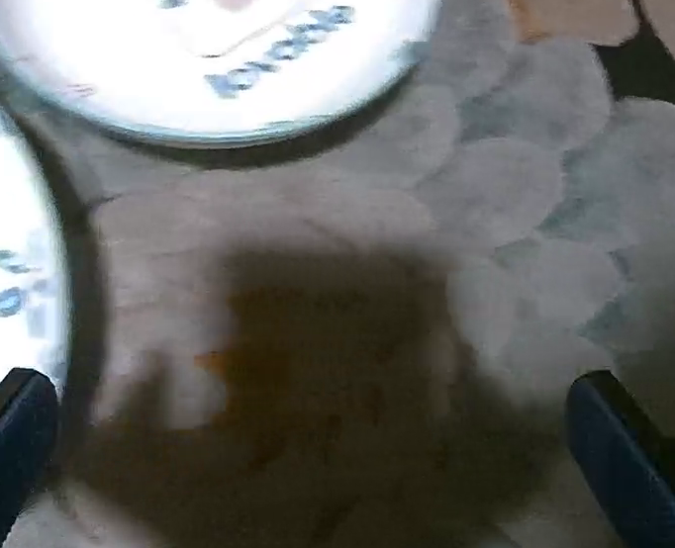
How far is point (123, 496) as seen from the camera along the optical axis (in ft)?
0.615

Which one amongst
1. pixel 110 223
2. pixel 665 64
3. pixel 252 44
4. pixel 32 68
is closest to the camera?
pixel 32 68

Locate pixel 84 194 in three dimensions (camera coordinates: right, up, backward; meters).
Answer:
(-0.092, 0.027, -0.207)

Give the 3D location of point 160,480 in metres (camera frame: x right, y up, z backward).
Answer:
(-0.059, -0.071, -0.192)

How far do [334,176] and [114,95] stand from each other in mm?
89

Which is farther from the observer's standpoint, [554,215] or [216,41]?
[554,215]

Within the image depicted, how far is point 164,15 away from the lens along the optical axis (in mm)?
222

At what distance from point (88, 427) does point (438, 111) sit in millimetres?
189

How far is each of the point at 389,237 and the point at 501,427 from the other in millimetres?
87

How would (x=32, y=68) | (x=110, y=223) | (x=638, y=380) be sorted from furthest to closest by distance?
(x=638, y=380)
(x=110, y=223)
(x=32, y=68)

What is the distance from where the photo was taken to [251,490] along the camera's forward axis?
199 millimetres

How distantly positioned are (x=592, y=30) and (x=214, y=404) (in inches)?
10.65

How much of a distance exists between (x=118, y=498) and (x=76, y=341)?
0.182ft

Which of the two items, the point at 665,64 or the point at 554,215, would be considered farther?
the point at 665,64

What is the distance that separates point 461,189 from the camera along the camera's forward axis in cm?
24.9

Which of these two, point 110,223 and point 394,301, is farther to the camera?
point 394,301

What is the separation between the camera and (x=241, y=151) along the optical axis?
0.744 feet

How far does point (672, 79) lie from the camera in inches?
12.08

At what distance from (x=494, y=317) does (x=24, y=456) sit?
0.187 meters

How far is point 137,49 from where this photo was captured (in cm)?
21.5

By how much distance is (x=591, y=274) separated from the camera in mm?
258

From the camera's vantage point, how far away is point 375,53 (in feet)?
0.753

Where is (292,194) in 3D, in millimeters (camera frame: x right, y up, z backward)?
(-17, 30, -228)
